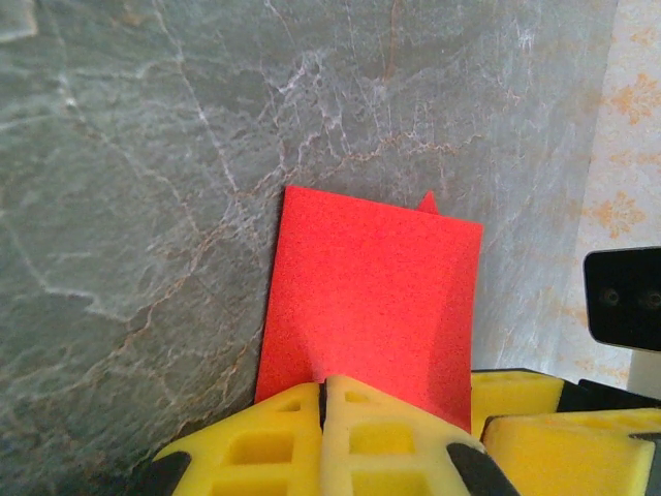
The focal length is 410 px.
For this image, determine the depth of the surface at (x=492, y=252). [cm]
20.5 cm
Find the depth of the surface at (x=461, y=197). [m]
0.158 m
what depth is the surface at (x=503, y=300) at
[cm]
24.0 cm
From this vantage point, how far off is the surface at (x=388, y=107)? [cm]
10.6 cm
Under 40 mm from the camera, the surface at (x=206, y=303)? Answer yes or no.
No
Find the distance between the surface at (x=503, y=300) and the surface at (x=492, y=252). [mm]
49 mm
